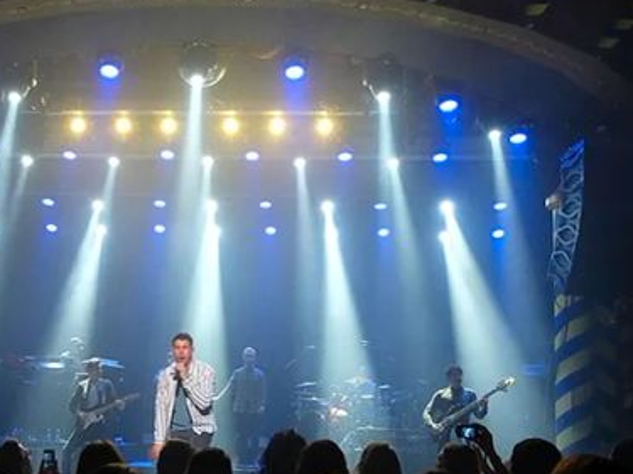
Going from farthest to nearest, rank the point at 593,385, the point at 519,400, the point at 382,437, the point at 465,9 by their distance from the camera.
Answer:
the point at 519,400
the point at 382,437
the point at 593,385
the point at 465,9

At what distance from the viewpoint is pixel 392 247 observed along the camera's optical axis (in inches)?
820

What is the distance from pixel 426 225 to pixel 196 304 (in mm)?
5648

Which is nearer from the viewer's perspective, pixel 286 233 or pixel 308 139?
pixel 308 139

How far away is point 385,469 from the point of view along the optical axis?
5121 mm

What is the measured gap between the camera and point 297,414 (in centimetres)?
1659

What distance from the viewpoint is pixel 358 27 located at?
10574 mm

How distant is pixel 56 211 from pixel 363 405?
840cm

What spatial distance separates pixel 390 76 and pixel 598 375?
15.6 ft

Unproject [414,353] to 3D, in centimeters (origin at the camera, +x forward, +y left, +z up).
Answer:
(2123, -225, -270)

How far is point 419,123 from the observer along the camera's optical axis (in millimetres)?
14134

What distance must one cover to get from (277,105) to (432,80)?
2.77 m

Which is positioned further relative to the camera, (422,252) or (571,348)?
(422,252)

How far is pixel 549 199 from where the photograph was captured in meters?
13.2

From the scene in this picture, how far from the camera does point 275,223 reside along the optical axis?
2048 cm

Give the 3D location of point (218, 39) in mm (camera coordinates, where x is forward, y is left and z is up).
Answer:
(10882, 1189, 2407)

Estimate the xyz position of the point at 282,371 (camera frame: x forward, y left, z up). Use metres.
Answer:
(20.35, 0.76, -3.05)

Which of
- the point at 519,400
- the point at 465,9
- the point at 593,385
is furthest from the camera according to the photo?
the point at 519,400

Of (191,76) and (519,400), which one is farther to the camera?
(519,400)

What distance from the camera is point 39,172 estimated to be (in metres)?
16.9

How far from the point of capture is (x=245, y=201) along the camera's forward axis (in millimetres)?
19058

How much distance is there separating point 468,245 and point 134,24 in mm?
11192

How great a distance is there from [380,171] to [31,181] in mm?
6737
